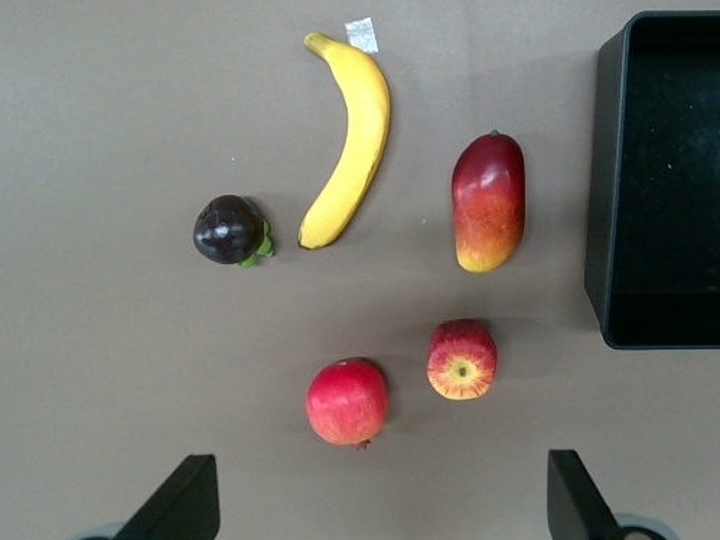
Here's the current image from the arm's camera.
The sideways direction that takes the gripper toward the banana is left.
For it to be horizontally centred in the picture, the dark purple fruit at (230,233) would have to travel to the right.
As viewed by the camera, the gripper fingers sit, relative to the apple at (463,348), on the left.
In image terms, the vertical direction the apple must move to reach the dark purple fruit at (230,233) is up.
